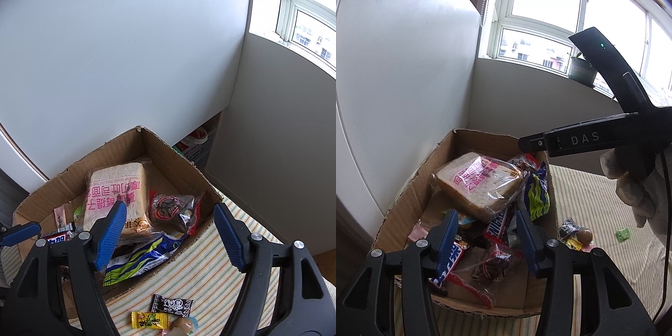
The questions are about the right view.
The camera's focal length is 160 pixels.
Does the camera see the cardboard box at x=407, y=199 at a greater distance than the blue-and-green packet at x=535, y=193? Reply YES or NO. NO
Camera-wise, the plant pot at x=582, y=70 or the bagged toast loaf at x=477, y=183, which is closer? The bagged toast loaf
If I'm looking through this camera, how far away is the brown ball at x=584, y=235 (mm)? 208 mm
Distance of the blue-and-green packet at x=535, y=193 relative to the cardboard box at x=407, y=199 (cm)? 15.4 cm
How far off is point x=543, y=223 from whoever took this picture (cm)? 18.3 cm
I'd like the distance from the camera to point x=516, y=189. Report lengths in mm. 203 mm
